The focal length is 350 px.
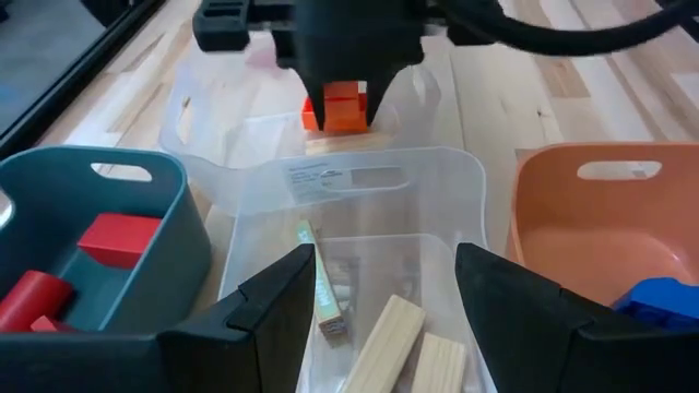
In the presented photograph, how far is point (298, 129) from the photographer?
354 millimetres

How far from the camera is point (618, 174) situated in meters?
0.23

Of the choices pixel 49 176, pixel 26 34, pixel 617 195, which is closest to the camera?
pixel 617 195

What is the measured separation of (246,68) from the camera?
43.4 centimetres

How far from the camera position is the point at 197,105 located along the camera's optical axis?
0.40 meters

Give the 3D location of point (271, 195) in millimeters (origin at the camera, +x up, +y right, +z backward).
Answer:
(3, -56, -242)

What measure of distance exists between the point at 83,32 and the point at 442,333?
3246mm

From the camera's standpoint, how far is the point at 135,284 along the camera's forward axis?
0.17 metres

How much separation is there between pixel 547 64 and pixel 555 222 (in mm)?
230

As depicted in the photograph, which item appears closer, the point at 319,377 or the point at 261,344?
the point at 261,344

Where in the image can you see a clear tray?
(208, 120)

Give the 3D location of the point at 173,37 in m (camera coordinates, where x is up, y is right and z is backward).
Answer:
(0.233, -0.257, -0.502)

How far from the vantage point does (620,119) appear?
1.075 ft

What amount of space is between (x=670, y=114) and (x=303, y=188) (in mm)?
349

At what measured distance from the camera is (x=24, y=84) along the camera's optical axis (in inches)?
82.16

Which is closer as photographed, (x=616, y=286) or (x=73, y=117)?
(x=616, y=286)

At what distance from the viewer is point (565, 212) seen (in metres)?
0.24

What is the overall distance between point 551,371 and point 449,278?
18.3 centimetres
